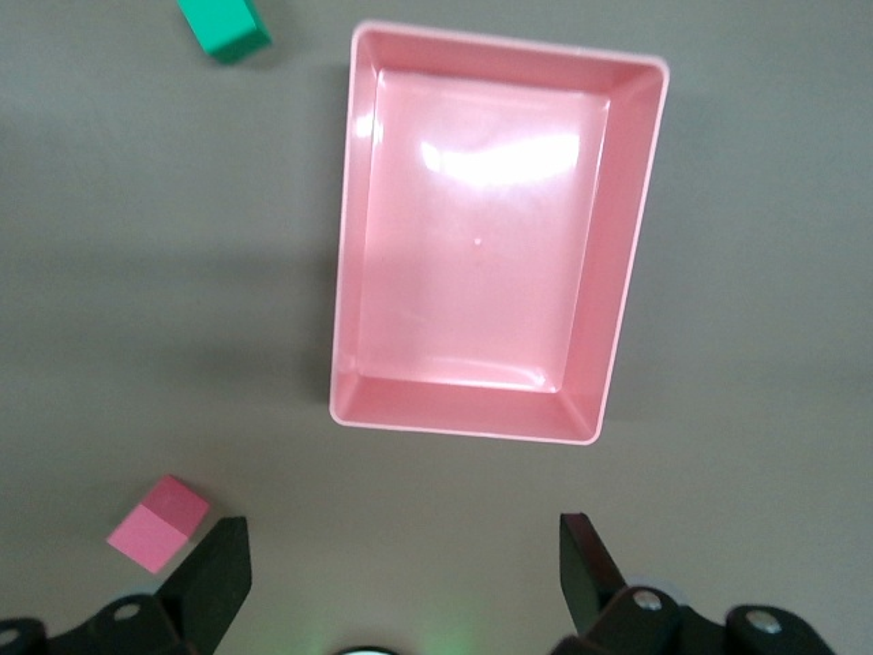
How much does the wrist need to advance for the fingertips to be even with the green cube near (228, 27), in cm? ~29 centimeters
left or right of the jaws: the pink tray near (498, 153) right
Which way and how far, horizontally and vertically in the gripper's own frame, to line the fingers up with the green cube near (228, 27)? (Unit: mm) left 158 millimeters and up 272 millimeters
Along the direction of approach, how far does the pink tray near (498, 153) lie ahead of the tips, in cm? ~36 centimeters
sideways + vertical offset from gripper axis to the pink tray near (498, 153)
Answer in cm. right 7 centimeters and up 19 centimeters
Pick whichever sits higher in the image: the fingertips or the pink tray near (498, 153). the pink tray near (498, 153)
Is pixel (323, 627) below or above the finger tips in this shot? below
